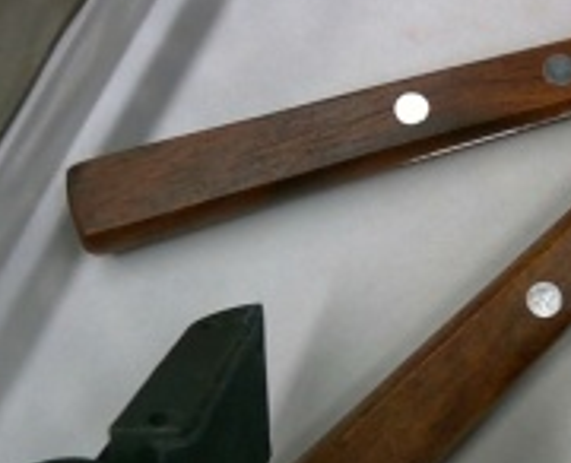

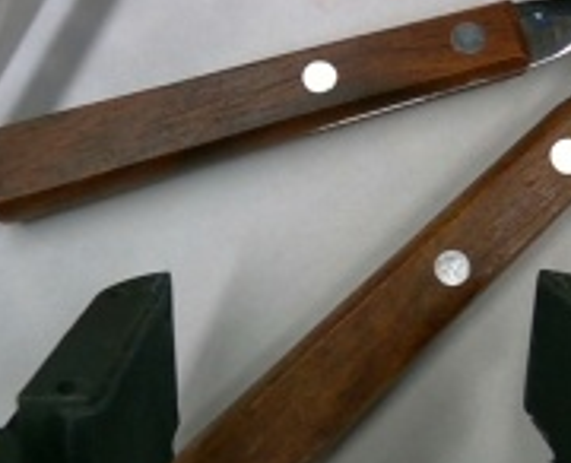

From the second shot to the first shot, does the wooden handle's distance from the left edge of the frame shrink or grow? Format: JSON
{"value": "grow"}
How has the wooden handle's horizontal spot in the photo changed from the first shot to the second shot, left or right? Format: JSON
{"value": "left"}
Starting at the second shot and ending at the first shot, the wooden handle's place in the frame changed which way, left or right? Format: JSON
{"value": "right"}
